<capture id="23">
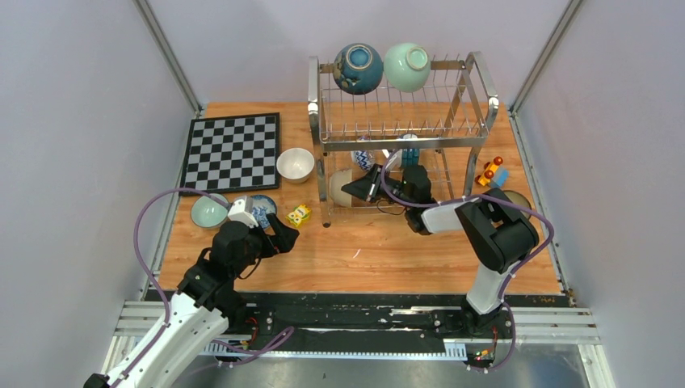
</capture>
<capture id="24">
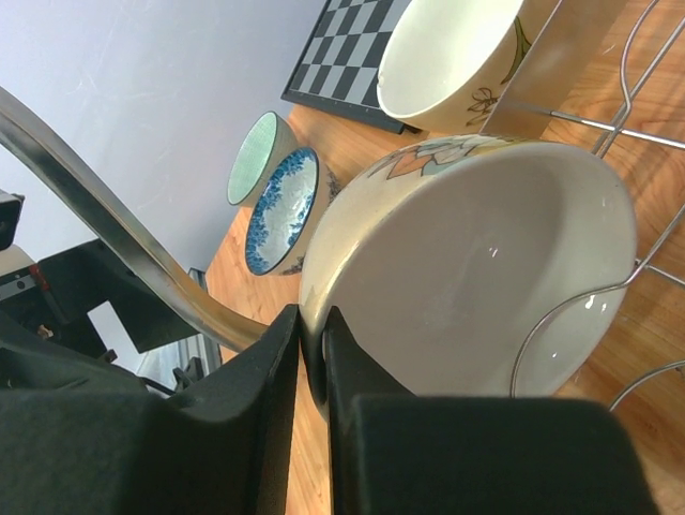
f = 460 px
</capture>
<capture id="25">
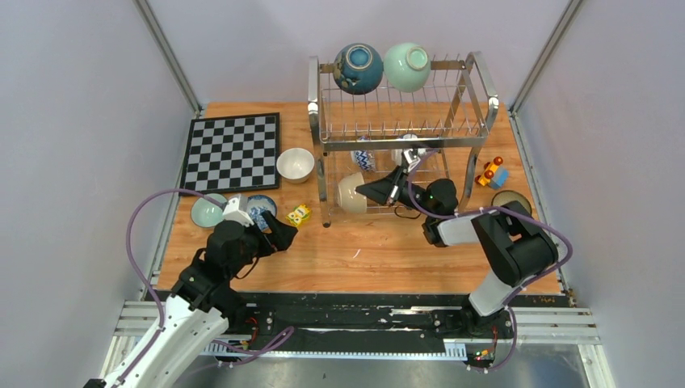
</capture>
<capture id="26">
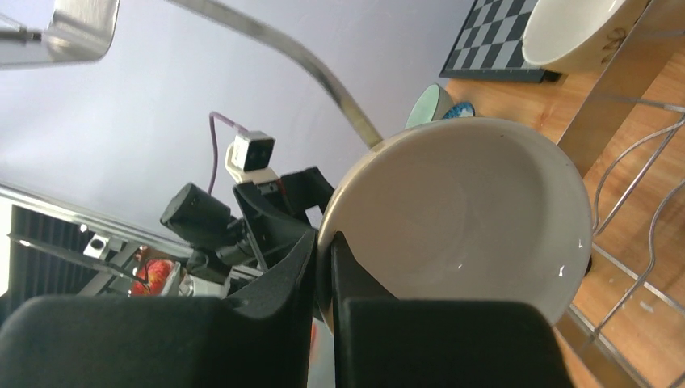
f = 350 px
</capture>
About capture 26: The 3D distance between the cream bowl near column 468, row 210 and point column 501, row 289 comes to 4 cm.
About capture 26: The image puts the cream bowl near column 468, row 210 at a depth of 18 cm.
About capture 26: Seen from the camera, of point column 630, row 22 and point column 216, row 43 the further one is point column 216, row 43.
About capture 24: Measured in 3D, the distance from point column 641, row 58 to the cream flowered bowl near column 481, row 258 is 15 cm.
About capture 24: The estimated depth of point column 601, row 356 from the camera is 20 cm.
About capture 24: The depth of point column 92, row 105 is 58 cm.
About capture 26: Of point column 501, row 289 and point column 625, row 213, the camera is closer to point column 501, row 289.
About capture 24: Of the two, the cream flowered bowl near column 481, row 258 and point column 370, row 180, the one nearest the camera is point column 370, row 180.
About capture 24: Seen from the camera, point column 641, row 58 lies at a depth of 23 cm.
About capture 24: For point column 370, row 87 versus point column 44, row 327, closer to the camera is point column 44, row 327.
